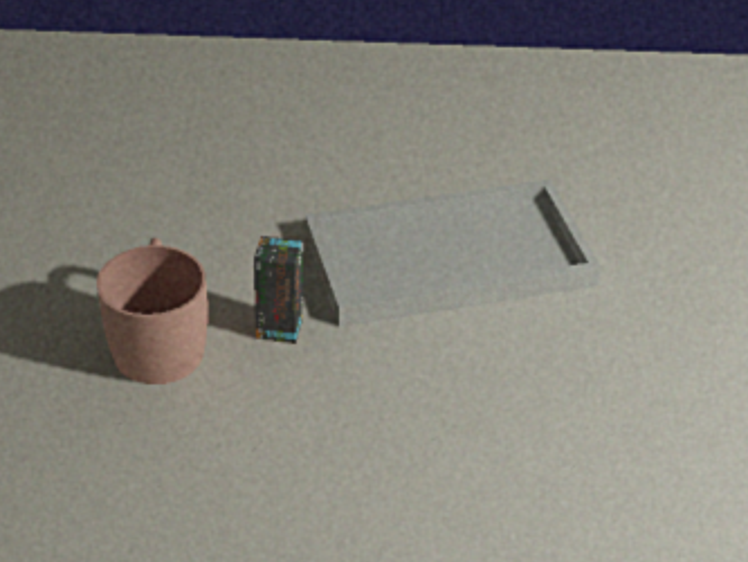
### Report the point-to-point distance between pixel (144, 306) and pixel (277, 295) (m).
around 0.120m

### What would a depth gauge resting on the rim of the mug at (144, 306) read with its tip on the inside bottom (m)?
around 0.078m

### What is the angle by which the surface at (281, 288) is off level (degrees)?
around 90 deg

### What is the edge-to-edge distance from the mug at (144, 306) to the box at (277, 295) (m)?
around 0.039m

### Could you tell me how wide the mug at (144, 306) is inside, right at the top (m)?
around 0.082m

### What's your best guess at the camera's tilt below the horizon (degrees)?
around 41 deg

